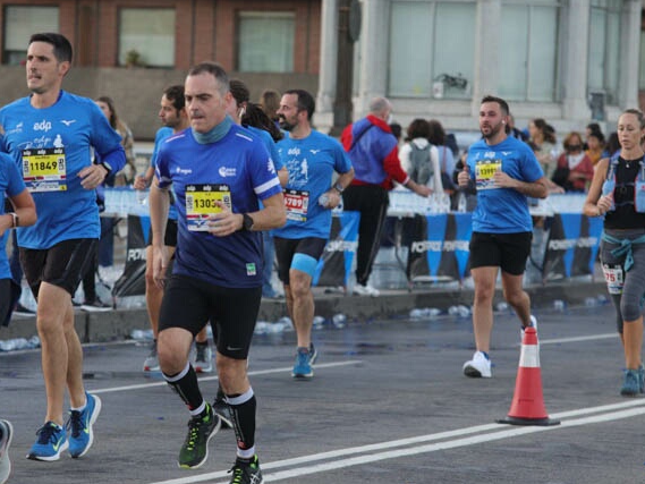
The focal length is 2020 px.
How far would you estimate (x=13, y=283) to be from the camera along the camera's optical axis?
934 centimetres

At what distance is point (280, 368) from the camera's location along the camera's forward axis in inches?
595

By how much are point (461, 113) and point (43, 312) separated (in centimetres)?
2114

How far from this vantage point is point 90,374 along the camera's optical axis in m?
14.5

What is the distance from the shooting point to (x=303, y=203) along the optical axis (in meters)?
14.7

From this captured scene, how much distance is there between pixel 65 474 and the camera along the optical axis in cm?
956

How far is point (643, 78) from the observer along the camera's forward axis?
47.9m

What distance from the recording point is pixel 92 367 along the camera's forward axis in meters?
15.0

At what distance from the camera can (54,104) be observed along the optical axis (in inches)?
412

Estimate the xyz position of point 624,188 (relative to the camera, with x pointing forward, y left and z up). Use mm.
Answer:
(13952, -2066, 366)

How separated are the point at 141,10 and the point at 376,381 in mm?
32841

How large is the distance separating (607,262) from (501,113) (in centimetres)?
149

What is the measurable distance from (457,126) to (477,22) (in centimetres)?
161

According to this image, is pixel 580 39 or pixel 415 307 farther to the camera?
pixel 580 39

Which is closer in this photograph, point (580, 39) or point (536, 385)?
point (536, 385)

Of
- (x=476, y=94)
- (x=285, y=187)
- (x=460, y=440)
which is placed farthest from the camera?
(x=476, y=94)

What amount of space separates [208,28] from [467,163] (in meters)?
31.2

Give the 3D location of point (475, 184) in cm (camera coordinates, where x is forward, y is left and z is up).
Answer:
(1505, -113, 43)

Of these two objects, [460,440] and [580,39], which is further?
[580,39]

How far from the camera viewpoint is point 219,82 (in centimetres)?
908

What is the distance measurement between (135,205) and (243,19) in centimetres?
2779

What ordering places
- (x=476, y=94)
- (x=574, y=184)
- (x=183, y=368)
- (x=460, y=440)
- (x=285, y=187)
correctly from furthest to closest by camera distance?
(x=476, y=94) > (x=574, y=184) > (x=285, y=187) > (x=460, y=440) > (x=183, y=368)

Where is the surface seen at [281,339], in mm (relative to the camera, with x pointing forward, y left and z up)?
(17926, 362, -863)
